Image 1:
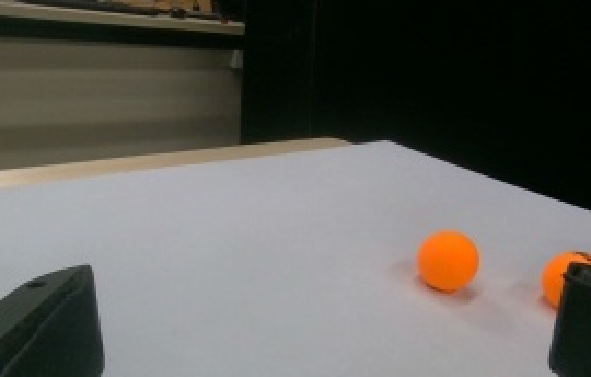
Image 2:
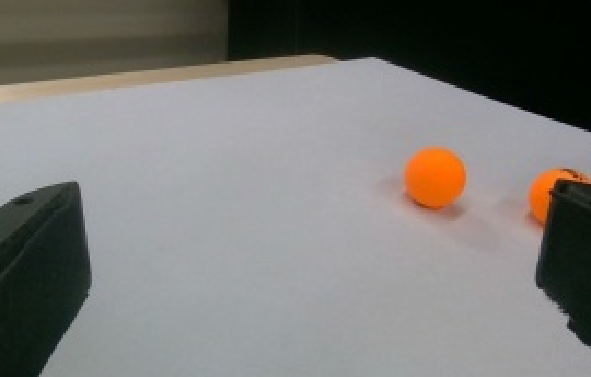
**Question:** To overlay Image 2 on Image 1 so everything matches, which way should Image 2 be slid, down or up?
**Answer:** down

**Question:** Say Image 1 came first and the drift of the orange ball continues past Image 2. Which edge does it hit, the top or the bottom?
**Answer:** the top

